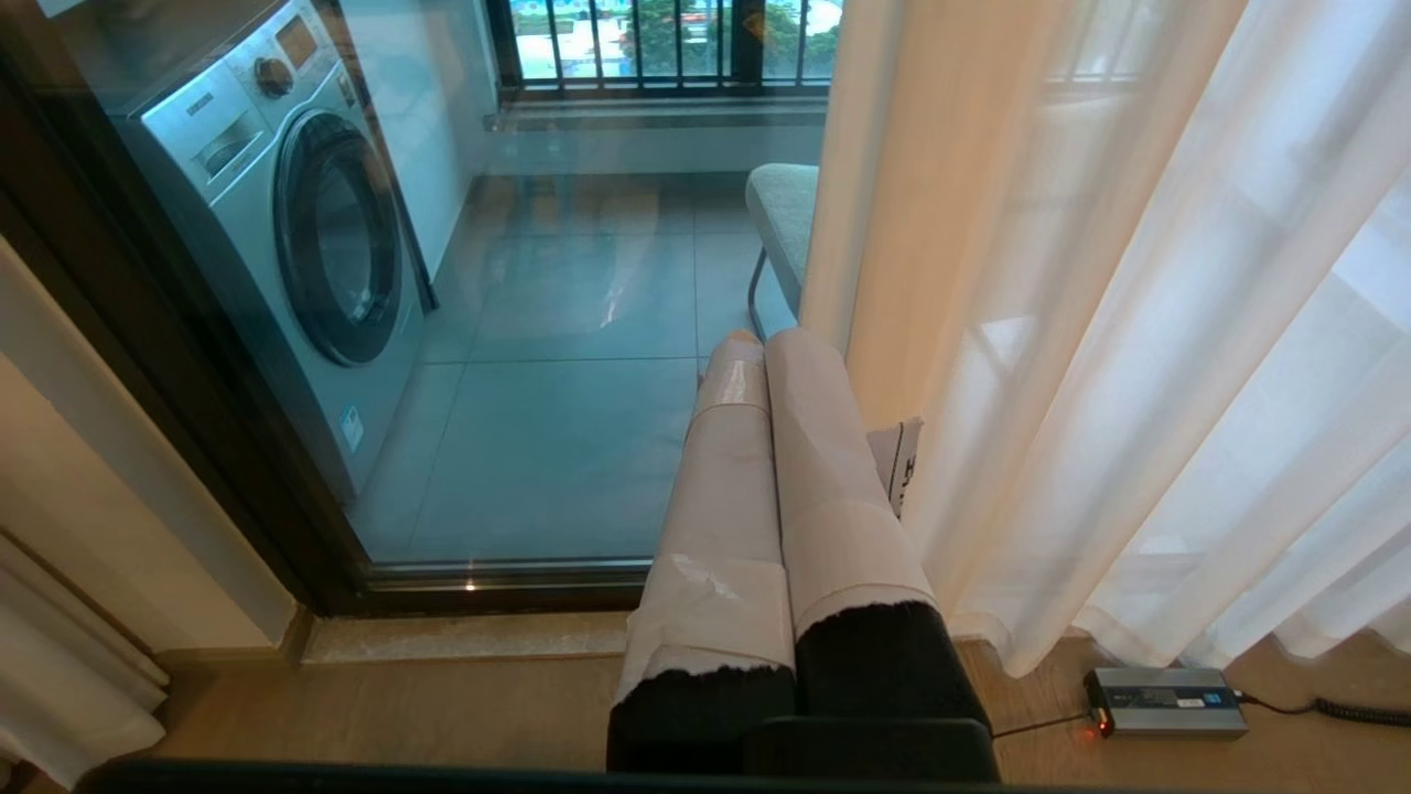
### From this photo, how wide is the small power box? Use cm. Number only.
10.5

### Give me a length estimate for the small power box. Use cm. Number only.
24.0

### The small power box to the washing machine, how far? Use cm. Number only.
146.2

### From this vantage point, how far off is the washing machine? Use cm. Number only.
78.4

